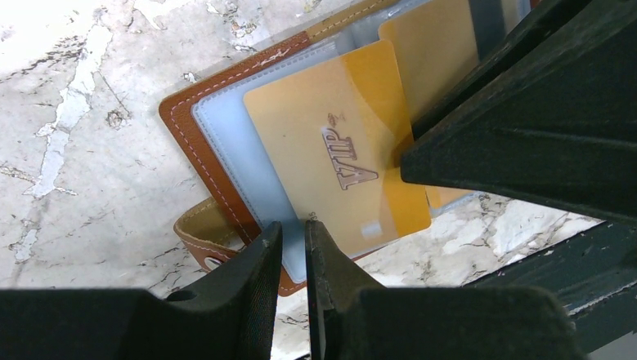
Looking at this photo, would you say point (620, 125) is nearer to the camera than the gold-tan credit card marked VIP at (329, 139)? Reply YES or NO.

YES

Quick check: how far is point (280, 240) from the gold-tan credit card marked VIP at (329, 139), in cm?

I get 4.3 centimetres.

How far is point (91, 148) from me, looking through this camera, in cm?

Approximately 12.1 centimetres.

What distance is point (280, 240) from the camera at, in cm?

Estimated at 13.5 centimetres.

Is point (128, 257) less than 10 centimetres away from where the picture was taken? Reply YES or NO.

NO

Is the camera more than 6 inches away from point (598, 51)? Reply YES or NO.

NO

